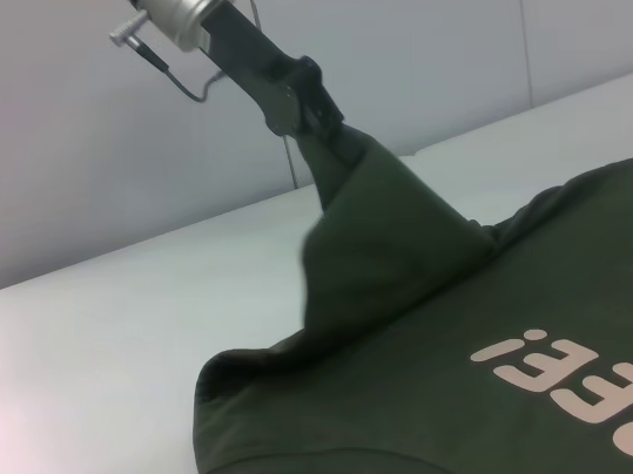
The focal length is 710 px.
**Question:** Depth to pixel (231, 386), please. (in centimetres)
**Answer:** 45.6 cm.

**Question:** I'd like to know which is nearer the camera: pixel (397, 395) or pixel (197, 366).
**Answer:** Pixel (397, 395).

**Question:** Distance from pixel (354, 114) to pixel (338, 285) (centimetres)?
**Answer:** 48.8 cm.

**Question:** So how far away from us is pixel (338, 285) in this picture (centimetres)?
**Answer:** 49.5 cm.

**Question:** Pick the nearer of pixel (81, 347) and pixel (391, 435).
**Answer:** Pixel (391, 435).

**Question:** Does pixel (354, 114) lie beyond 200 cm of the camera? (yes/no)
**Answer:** No.

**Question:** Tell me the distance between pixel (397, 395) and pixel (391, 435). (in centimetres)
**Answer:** 3.8 cm.

